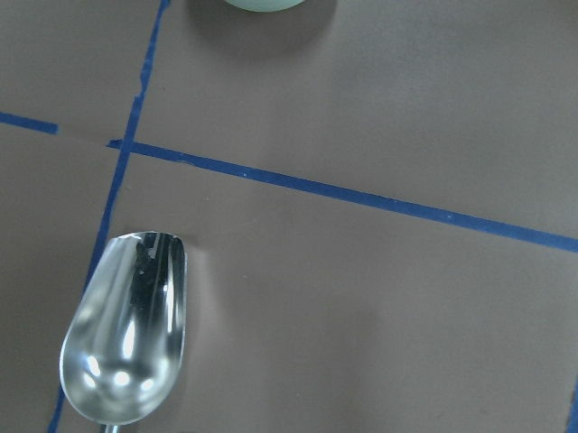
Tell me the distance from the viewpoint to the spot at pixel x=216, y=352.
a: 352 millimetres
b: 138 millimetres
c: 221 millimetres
a
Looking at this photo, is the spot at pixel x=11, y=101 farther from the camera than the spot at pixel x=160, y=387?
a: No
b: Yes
b
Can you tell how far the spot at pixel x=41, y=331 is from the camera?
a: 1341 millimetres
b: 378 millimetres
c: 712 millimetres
b
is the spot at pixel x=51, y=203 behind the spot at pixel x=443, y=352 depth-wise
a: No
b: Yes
b
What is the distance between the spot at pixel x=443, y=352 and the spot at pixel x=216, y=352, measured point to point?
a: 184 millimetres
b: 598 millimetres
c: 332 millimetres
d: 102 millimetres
a
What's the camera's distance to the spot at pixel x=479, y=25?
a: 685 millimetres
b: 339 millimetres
b
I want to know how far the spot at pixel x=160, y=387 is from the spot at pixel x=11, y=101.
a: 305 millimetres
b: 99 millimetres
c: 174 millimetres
a
